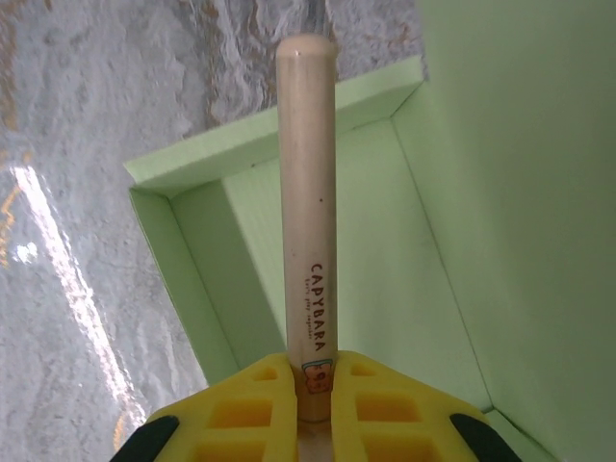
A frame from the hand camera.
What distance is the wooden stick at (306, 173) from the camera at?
2.8 inches
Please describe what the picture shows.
A yellow gripper holds a beige cylindrical object printed with the word "CAPYBARA" above an open light green box on a grey marbled surface.
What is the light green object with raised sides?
An open box
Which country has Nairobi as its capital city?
Kenya
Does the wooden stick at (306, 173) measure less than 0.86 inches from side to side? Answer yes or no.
yes
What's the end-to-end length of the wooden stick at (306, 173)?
3.0 inches
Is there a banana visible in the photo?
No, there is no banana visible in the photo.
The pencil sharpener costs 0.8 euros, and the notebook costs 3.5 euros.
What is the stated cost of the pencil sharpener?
The pencil sharpener costs 0.8 euros.
